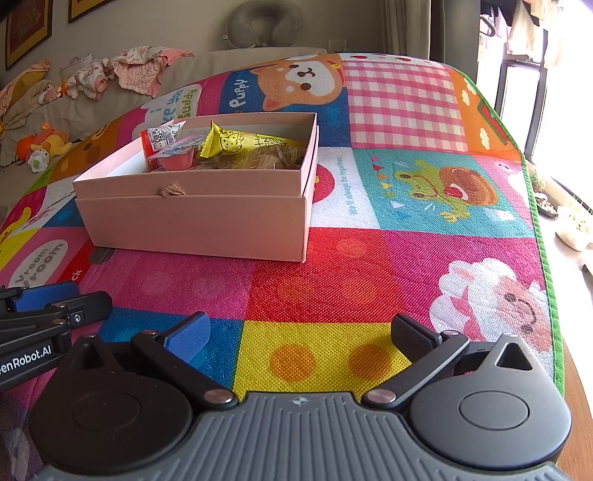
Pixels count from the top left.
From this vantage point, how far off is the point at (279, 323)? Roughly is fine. 16 cm, roughly.
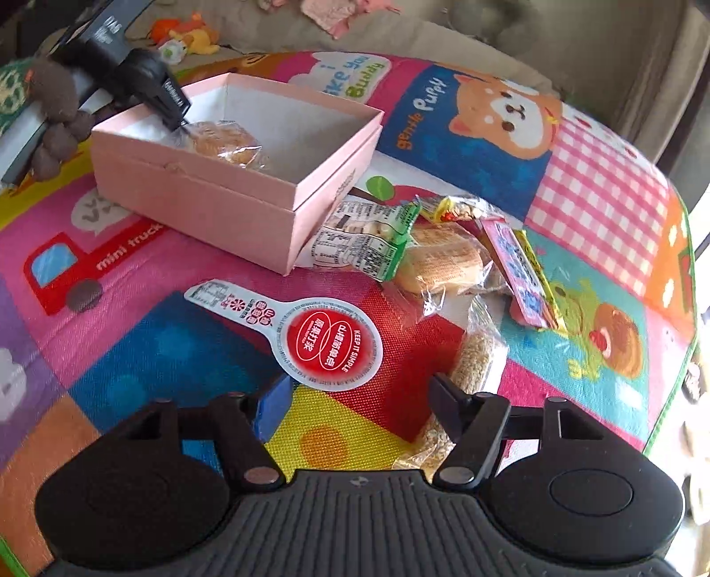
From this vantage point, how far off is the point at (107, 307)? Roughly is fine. 16 cm, roughly.
